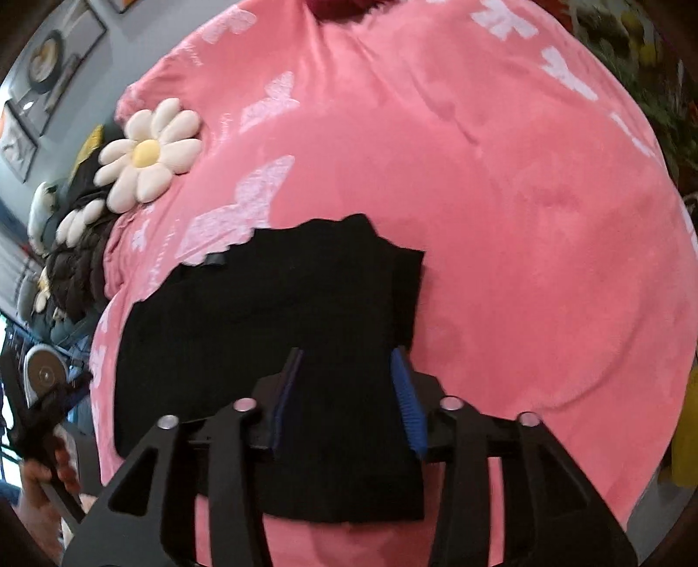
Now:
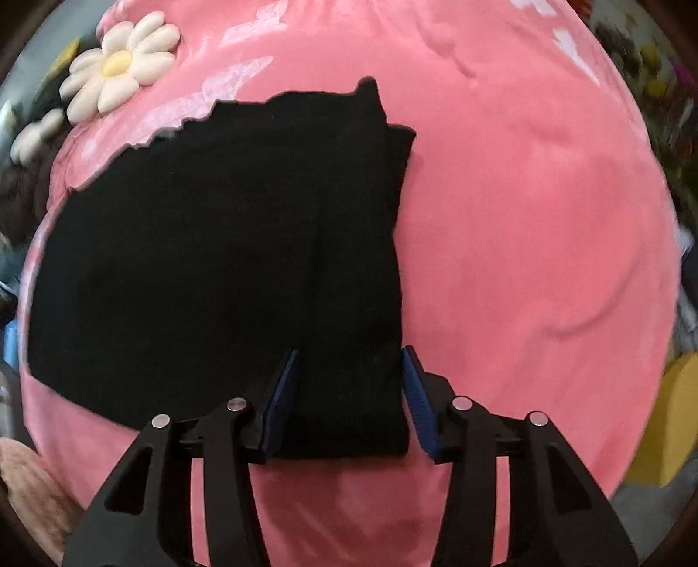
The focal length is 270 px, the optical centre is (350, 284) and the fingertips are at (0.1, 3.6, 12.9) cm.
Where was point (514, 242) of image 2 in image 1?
[518, 331]
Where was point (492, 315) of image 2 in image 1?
[497, 402]
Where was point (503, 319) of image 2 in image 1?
[506, 402]
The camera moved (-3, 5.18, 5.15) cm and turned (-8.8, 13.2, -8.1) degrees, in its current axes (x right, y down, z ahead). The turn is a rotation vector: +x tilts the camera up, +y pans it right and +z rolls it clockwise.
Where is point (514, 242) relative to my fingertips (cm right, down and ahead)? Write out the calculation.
In image 1: (518, 331)
Lens distortion: noticeable, but triangulation still works here
Without the rotation = (518, 331) rotated by (8.8, -13.2, 8.1) degrees = (435, 303)
Parallax in x = 435 - 514 = -79 px
Pixels from centre = 435 - 350 = 85 px
Depth = (focal length * move right - pixels from centre * move ahead) / parallax = (270 * (-3) - 85 * 5.15) / (-79) = (-810 - 437.75) / (-79) = -1247.75 / (-79) = 15.8 cm
Right of the camera: about 11.2 cm
Down from the camera: about -2.9 cm
Offset = (right, down, depth) - fingertips = (11.2, -2.9, 15.8) - (0.1, 3.6, 12.9) = (11.1, -6.5, 2.9) cm
Between the fingers? no
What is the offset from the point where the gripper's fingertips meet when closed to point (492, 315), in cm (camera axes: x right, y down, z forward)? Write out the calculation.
In image 1: (497, 402)
Lens distortion: too large to triangulate
Depth: about 14.2 cm
Right of the camera: about 8.3 cm
Down from the camera: about 1.9 cm
Offset = (right, down, depth) - fingertips = (8.3, 1.9, 14.2) - (0.1, 3.6, 12.9) = (8.2, -1.7, 1.3) cm
Between the fingers? no
